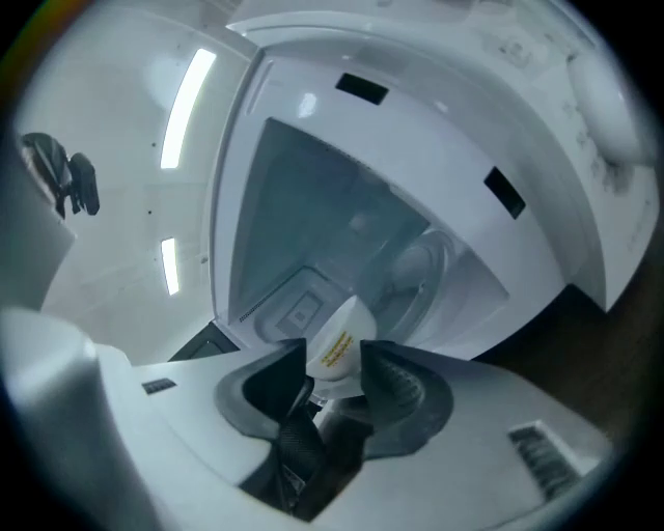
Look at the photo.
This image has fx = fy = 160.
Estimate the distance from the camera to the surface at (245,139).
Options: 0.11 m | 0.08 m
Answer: 0.08 m
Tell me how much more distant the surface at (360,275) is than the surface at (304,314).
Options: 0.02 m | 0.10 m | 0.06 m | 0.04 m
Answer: 0.06 m
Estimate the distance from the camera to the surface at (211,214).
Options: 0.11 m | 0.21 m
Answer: 0.11 m
